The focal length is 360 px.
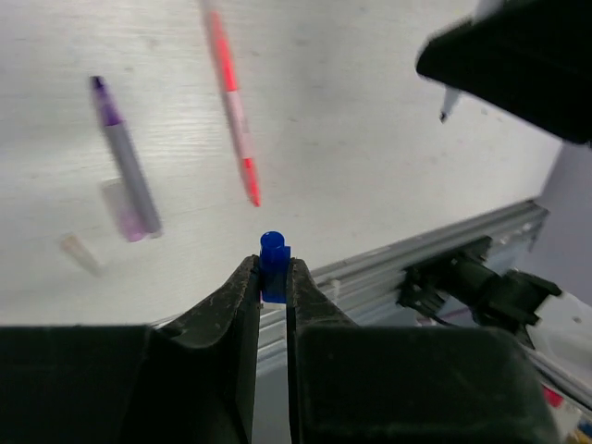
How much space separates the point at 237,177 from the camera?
27.3cm

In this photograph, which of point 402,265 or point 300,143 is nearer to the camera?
point 300,143

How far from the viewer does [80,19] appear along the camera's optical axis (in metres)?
0.180

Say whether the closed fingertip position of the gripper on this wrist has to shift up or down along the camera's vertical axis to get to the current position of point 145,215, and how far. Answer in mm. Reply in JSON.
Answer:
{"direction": "up", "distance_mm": 23}

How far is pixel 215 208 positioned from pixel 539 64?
0.211 meters

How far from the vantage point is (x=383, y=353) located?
3.3 centimetres

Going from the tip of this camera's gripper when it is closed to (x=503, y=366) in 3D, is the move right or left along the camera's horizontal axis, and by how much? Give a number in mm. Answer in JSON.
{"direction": "right", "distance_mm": 25}

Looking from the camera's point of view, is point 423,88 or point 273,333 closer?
point 423,88

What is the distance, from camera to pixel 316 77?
0.273 m

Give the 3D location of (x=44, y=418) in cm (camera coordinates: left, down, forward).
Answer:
(2.0, 1.6, 3.0)

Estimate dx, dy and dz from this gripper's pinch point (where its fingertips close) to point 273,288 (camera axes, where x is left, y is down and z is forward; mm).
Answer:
(1, 7, -10)

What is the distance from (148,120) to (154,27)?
0.170ft

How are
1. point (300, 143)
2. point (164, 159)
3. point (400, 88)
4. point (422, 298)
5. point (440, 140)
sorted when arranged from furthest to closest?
point (422, 298) → point (440, 140) → point (400, 88) → point (300, 143) → point (164, 159)

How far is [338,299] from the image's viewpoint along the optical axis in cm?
43.1

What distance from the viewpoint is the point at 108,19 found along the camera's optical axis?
0.187 meters

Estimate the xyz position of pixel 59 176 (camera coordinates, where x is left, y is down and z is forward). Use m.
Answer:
(0.132, -0.028, 0.207)

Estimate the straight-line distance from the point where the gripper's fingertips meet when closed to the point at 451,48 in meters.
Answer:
0.126

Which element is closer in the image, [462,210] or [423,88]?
[423,88]

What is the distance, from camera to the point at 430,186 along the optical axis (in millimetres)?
428

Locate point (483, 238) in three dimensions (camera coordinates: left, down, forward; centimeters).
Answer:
(-31.0, 2.0, 57.5)

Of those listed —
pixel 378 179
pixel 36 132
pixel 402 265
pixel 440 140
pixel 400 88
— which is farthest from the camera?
pixel 402 265

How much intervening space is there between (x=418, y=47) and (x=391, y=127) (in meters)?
0.071

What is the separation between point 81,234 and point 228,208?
0.101m

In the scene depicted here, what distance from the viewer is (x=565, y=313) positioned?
41.3cm

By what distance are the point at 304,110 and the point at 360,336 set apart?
26.6 cm

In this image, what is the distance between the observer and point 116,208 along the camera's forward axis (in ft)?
0.761

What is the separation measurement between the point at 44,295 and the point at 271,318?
0.207 meters
